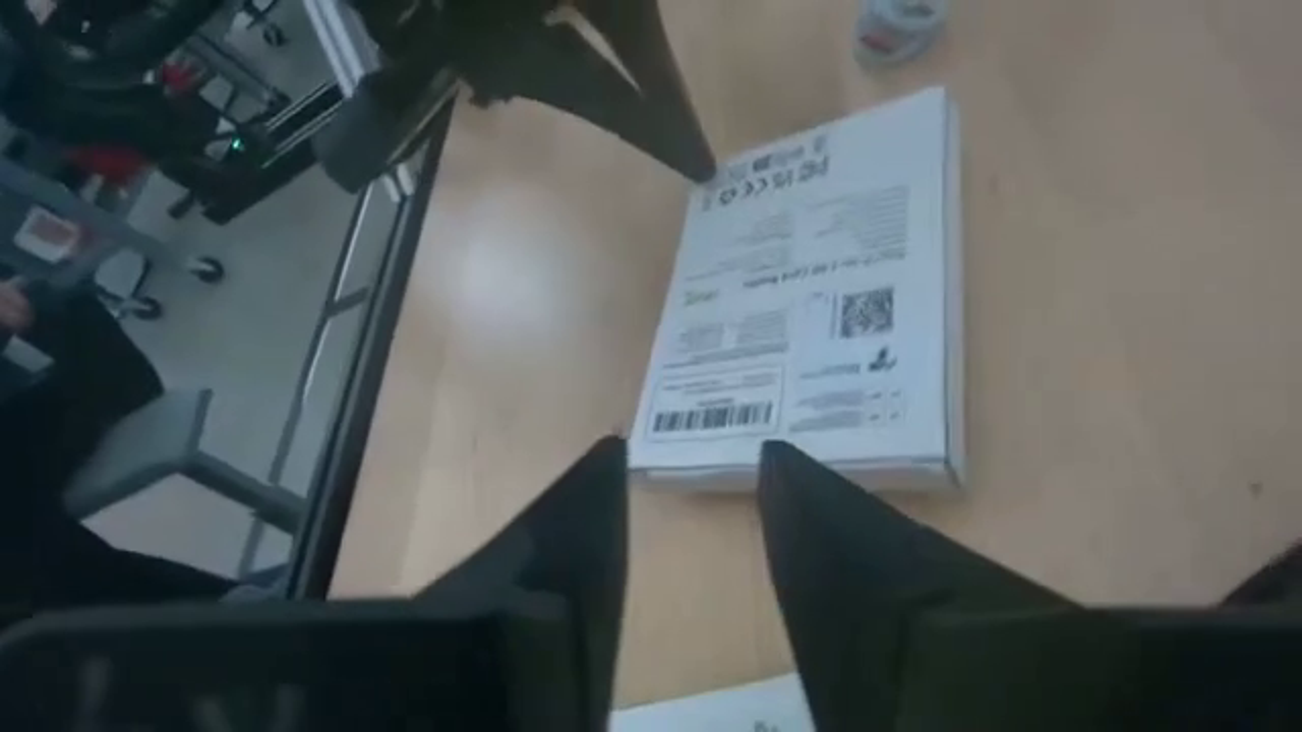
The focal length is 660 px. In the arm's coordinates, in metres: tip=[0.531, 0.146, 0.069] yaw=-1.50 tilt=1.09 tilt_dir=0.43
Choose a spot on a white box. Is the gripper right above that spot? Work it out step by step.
White box: pixel (806, 354)
Going straight down, the gripper lands at: (849, 585)
Offset right in the picture ≈ 0.005 m (as if seen from straight overhead; perspective puts the point's pixel left of the landing spot)
Offset up in the picture ≈ 0.053 m
Picture right, in the arm's axes = (cos(yaw), sin(yaw)) = (cos(-1.50), sin(-1.50)) = (0.071, -0.997)
Picture up, in the arm's axes = (-sin(yaw), cos(yaw)) = (0.997, 0.071)
Move = offset right × picture right + offset up × picture up = 0.005 × (0.071, -0.997) + 0.053 × (0.997, 0.071) = (0.053, -0.001) m
Goal = tip + move = (0.531, 0.146) + (0.053, -0.001) = (0.584, 0.145) m
Distance to move = √(0.053² + (-0.001)²) = 0.053 m
Lined up (within 0.02 m)? 0.053 ≥ 0.02, so no
